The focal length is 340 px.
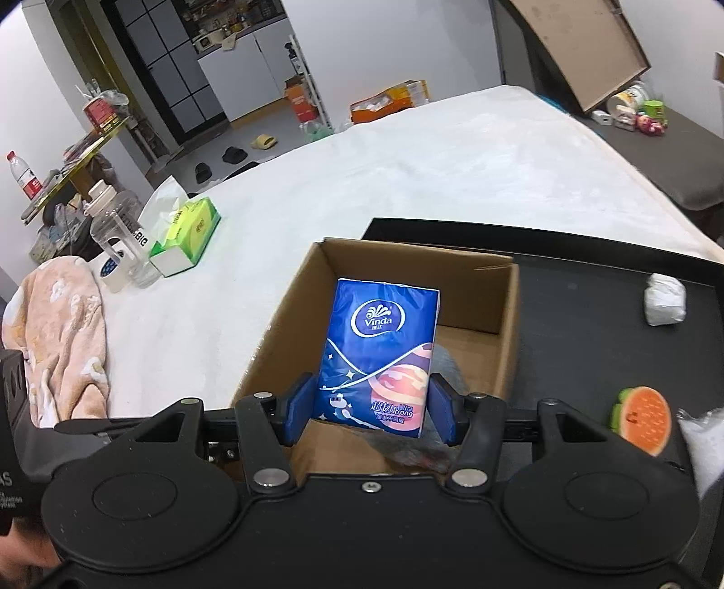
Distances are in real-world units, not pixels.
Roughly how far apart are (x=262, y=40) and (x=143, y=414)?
264.0cm

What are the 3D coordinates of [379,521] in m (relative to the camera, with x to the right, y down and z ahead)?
(0.001, 0.036, 0.046)

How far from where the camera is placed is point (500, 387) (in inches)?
6.45

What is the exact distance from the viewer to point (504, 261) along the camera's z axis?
208 mm

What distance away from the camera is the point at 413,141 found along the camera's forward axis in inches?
21.46

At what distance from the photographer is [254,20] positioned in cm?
190.3

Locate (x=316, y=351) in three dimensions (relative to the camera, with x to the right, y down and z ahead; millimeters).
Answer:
(-46, 45, 280)

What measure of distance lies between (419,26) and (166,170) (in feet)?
7.771

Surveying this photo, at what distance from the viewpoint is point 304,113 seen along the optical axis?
6.301 feet

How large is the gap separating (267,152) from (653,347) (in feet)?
6.642

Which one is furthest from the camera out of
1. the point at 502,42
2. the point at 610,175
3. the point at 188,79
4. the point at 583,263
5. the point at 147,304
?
the point at 188,79

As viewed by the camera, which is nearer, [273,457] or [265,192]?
[273,457]

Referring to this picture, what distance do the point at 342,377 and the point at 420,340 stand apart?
0.035 m

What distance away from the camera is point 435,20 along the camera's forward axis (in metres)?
1.128

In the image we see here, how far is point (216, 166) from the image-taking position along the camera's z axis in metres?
1.966

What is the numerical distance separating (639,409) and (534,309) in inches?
5.42

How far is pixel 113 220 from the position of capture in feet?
1.565

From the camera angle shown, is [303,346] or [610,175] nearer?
[303,346]

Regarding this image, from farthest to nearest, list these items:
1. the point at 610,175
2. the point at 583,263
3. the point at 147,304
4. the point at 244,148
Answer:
the point at 244,148, the point at 147,304, the point at 610,175, the point at 583,263

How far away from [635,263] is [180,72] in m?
3.471

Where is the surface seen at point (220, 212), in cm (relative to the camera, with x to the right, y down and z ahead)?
(-29.8, -16.9, 60.5)

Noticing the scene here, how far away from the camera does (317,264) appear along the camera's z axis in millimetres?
267

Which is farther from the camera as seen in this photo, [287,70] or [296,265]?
[287,70]
